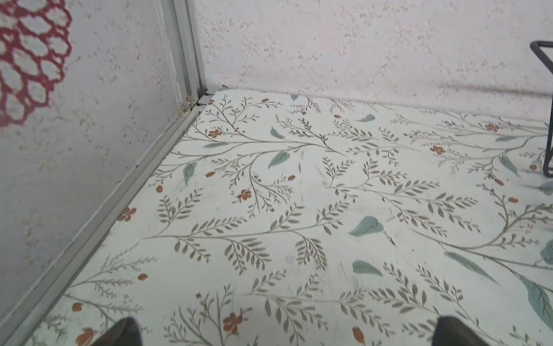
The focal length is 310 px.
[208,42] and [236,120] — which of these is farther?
[208,42]

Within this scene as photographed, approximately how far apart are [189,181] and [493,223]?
0.289m

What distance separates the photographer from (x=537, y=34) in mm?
357

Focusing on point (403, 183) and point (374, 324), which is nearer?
point (374, 324)

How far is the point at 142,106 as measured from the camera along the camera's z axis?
0.416 metres

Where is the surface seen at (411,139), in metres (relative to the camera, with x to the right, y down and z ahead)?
(0.160, -0.038, 0.359)

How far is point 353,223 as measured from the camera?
0.276 m

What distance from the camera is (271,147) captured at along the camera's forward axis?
0.358 m

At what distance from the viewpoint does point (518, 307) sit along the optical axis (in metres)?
0.217

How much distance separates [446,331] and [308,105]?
36.2 centimetres

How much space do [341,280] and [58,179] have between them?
27.7 cm

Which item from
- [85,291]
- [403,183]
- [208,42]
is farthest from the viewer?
[208,42]

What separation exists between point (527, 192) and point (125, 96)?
1.476ft

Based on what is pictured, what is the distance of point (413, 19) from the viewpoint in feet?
1.247

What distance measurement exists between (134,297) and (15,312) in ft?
0.423

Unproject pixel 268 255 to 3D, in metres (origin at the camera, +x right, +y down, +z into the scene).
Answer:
(-0.006, 0.062, 0.256)

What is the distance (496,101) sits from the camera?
41.4 cm

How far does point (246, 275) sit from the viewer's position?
0.245 metres

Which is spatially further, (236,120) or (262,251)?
(236,120)

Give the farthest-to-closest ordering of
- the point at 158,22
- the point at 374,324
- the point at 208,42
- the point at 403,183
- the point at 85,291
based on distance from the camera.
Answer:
the point at 208,42, the point at 158,22, the point at 403,183, the point at 85,291, the point at 374,324

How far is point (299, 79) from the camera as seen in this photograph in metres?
0.466

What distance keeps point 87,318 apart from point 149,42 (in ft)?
1.041

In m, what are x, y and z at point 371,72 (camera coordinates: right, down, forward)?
(0.137, -0.136, 0.434)
